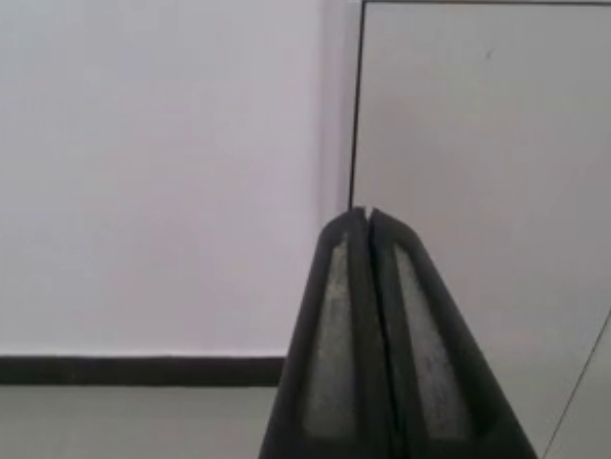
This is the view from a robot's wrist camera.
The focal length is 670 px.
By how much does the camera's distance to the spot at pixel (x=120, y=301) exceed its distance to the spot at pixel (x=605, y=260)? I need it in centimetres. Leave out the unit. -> 44.8
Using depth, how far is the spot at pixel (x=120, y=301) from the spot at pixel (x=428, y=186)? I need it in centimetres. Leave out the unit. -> 65.2
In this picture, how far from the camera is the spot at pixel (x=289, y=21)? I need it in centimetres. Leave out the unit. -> 73.2
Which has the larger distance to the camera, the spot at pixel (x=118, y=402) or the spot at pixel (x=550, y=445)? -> spot at pixel (x=118, y=402)
